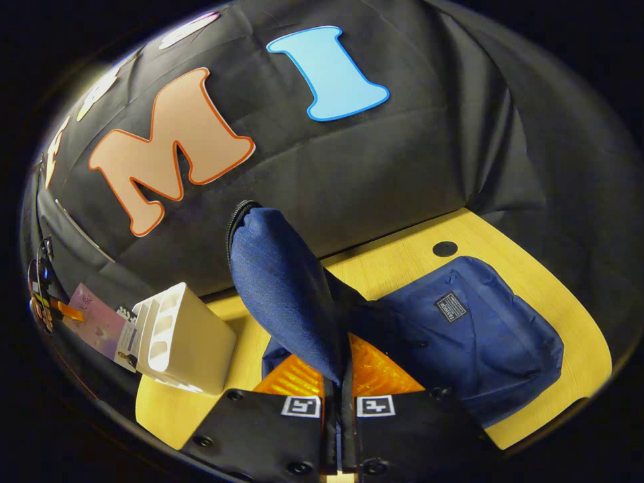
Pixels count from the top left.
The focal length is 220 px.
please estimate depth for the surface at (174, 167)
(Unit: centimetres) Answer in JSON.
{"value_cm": 33.2}
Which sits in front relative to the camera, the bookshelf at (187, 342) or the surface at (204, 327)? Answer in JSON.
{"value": "bookshelf at (187, 342)"}
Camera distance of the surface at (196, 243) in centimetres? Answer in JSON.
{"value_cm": 44.9}
